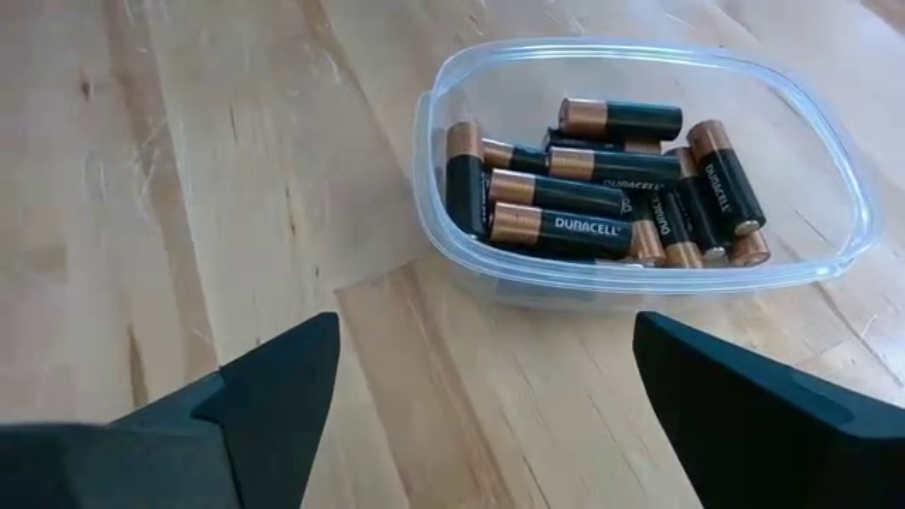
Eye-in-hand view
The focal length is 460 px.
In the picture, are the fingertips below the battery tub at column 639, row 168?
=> yes
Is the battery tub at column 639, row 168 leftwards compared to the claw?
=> no
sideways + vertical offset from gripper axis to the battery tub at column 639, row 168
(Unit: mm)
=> right: 61 / up: 25
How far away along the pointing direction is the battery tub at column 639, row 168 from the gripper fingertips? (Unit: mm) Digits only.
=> 80
